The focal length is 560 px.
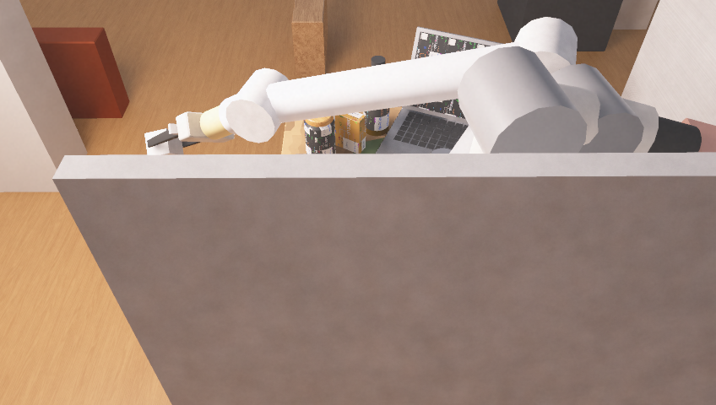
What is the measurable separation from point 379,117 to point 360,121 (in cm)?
8.0

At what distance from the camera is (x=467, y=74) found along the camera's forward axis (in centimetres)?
54.4

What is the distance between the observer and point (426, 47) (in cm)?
127.3

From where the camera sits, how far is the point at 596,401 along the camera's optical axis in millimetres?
522

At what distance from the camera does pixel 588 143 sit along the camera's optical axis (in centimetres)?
62.0

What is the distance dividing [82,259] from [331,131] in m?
1.22

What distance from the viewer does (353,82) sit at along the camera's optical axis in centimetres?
80.2

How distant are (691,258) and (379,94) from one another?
1.633ft

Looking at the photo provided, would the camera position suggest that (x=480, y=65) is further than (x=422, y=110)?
No

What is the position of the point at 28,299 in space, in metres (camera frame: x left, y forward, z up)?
(1.056, 1.807, -0.312)

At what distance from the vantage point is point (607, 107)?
0.60 meters

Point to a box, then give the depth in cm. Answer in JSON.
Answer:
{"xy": [350, 132], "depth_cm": 120.8}

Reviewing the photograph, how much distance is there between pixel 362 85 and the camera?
0.80 metres

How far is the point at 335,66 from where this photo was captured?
9.072ft

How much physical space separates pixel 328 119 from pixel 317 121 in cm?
2.5

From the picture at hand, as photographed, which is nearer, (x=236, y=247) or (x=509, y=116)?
(x=236, y=247)

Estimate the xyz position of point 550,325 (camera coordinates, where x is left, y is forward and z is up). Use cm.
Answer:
(-14.6, 42.8, -9.3)

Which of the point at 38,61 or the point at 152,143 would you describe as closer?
the point at 152,143

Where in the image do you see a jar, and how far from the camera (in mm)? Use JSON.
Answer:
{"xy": [320, 136], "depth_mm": 1155}
